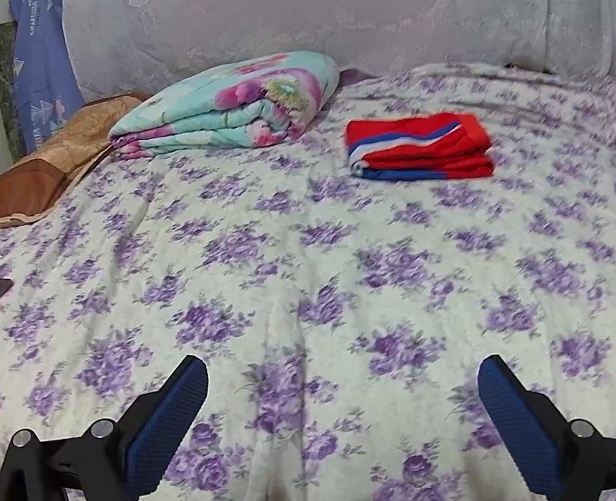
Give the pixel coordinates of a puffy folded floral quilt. (232, 108)
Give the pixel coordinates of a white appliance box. no white appliance box visible
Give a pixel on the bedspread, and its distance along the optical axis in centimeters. (345, 259), 31.4 cm
